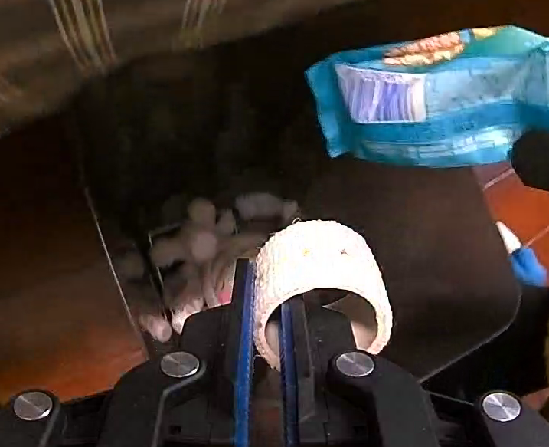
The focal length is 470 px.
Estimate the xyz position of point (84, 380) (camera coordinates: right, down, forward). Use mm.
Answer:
(-170, 147, 389)

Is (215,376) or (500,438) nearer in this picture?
(500,438)

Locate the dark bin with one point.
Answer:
[420,254]

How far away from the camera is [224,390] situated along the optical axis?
7.5 centimetres

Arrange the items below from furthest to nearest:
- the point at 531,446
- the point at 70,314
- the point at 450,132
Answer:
the point at 70,314 > the point at 450,132 > the point at 531,446

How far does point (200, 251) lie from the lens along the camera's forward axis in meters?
0.359

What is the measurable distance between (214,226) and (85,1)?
250mm

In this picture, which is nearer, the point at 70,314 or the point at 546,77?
the point at 546,77

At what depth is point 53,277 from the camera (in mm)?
392

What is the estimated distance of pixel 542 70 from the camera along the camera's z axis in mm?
105

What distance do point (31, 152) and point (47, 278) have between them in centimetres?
11.6

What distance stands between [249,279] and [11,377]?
37.3 centimetres

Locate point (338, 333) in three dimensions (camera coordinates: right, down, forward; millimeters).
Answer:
(13, 22, 93)

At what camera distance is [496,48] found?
111 millimetres

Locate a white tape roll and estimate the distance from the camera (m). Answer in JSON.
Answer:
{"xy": [321, 274], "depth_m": 0.102}

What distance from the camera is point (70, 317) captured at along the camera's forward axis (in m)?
0.393

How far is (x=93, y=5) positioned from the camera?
0.424 ft

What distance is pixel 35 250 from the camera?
38.8cm
